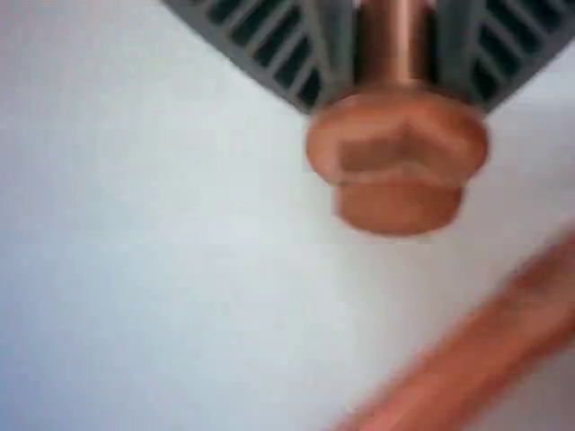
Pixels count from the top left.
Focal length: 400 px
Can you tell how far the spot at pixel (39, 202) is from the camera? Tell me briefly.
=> Maybe 148 mm.
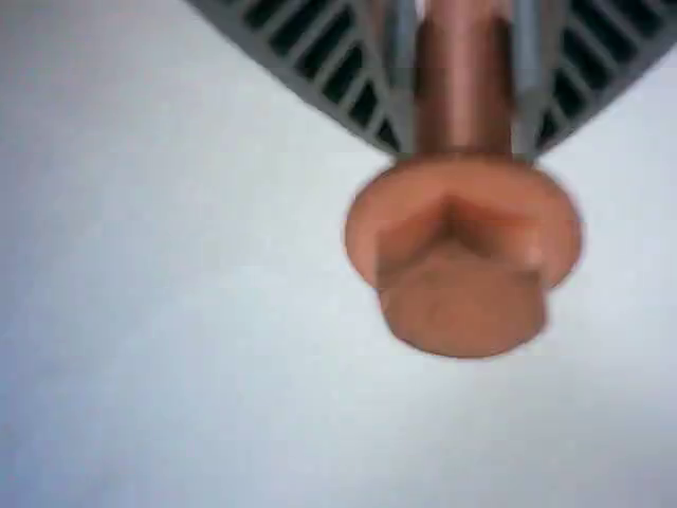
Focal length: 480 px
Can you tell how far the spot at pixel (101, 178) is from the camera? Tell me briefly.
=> Maybe 164 mm.
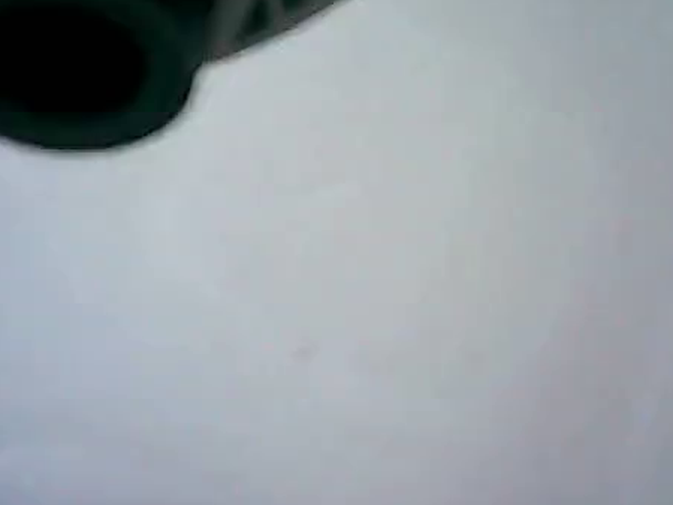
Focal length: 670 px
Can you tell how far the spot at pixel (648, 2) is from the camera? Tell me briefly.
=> Maybe 175 mm.
